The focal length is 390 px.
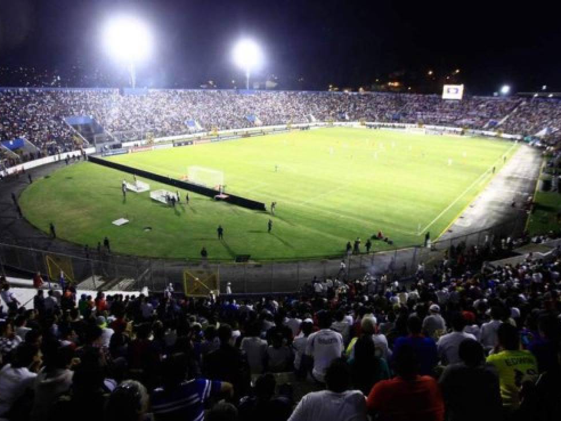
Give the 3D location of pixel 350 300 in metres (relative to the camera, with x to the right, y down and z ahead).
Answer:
(2.94, 3.75, 16.20)

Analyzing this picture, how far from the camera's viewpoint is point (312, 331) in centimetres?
919

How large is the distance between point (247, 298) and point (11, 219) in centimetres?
2413

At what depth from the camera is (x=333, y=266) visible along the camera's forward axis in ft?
84.7

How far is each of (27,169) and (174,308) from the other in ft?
158

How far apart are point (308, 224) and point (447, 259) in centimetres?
1162

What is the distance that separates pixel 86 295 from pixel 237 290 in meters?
8.72

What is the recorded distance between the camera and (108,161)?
52.6 meters

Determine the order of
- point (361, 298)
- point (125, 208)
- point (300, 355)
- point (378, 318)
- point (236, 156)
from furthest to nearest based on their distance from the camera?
point (236, 156), point (125, 208), point (361, 298), point (378, 318), point (300, 355)

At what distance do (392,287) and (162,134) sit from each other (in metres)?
68.0

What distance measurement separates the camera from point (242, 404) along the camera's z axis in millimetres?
4854

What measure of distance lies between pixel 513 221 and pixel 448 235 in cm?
758

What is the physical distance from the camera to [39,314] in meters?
11.7

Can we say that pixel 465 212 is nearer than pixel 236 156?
Yes

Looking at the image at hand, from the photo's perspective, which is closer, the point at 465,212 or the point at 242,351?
the point at 242,351

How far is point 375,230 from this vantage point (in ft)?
105

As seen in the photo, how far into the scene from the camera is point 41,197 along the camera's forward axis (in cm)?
3930

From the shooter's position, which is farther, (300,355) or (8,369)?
(300,355)

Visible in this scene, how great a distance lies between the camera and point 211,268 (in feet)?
81.6

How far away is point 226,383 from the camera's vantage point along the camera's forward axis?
524 centimetres

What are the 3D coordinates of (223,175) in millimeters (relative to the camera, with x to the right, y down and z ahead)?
(-7128, -4356, 48103)

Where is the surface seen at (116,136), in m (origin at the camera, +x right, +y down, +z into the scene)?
(-30.35, -13.72, 71.34)

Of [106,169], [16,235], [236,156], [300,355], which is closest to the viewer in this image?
[300,355]
